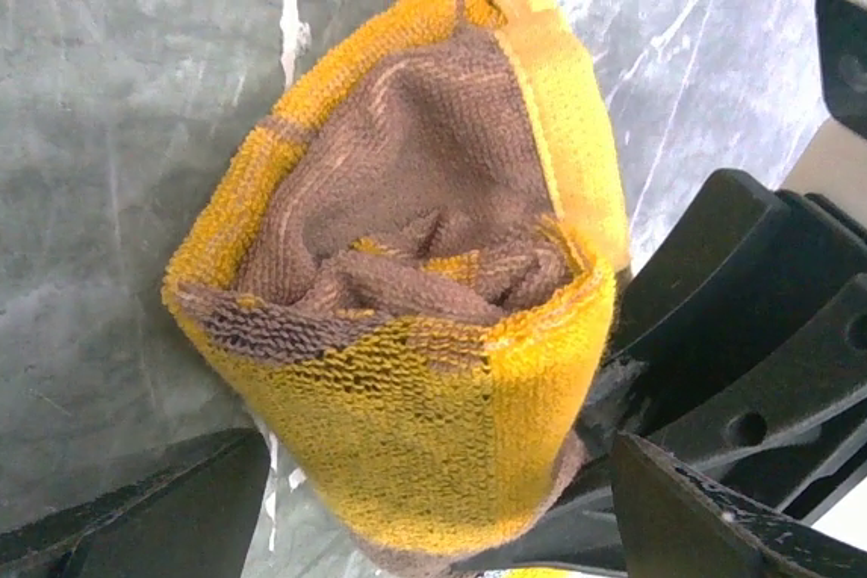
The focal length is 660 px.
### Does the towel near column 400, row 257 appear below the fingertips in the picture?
no

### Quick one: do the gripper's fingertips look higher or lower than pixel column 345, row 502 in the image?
higher

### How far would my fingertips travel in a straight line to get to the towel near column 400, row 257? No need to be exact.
5 centimeters

